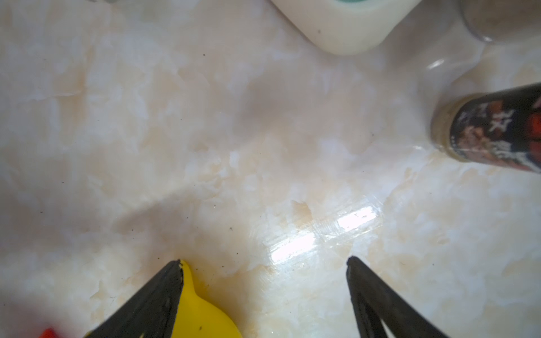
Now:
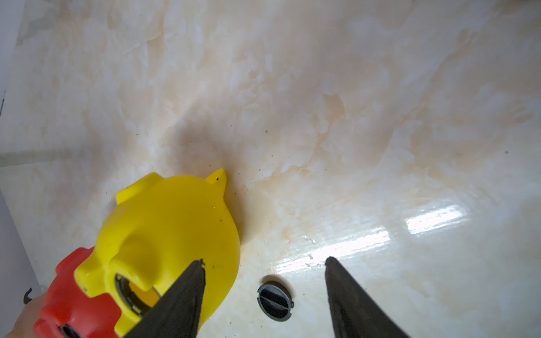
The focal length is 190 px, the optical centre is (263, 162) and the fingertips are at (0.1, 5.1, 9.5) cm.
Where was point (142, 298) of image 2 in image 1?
out of view
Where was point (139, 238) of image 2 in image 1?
out of view
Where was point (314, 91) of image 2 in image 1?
[283, 194]
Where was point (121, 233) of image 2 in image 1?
out of view
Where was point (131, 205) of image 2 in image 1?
out of view
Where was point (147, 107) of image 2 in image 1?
[59, 179]
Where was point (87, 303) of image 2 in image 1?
out of view
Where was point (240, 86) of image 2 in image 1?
[199, 177]
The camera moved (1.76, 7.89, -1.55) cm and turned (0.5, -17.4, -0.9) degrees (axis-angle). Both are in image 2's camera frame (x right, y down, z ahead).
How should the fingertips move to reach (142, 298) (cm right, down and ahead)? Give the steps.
Same point in image 1: out of view, so can't triangulate
Depth by eye: about 14.4 cm
Right of the camera: about -9.2 cm
Down from the camera: about 9.7 cm
Offset = (right, down, depth) - fingertips = (-9.2, 9.7, 14.4) - (0.1, 5.1, 9.5) = (-9.3, 4.6, 4.9) cm
If I closed now, would that point be between the fingertips? no
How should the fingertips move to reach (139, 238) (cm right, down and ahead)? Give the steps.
Same point in image 1: out of view, so can't triangulate
Depth by eye: about 11.9 cm
Right of the camera: about -7.8 cm
Down from the camera: about 4.4 cm
Offset = (right, down, depth) - fingertips = (-7.8, 4.4, 11.9) - (0.1, 5.1, 9.5) = (-7.9, -0.7, 2.4) cm
If I closed now, would that point be between the fingertips? no
